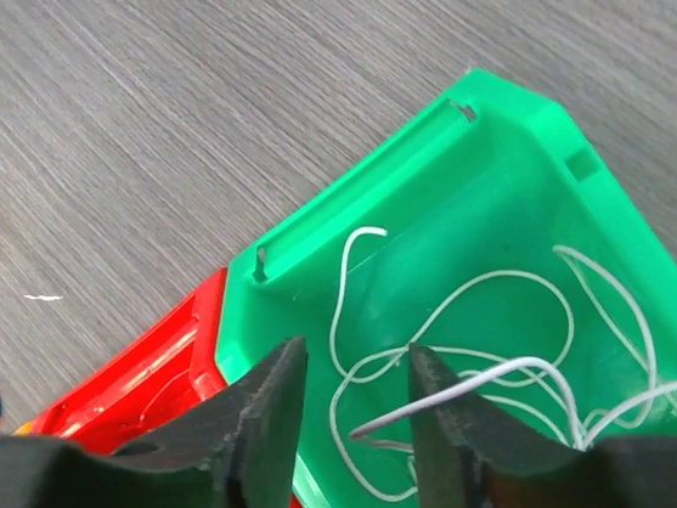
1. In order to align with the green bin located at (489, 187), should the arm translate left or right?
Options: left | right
right
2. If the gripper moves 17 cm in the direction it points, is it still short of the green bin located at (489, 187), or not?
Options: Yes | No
No
